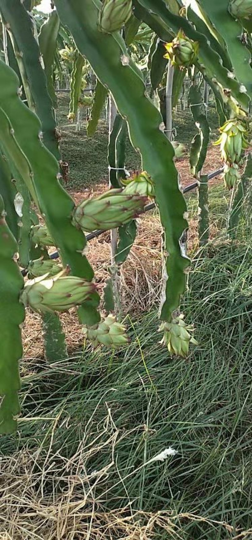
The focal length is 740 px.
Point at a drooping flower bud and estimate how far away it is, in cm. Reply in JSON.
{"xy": [107, 210], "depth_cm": 137.8}
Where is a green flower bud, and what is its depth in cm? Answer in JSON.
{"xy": [56, 293], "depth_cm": 133.0}
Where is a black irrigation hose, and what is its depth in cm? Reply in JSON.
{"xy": [145, 209], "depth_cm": 246.5}
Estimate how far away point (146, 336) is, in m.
2.21
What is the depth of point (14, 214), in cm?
165.5
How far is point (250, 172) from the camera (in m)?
2.55
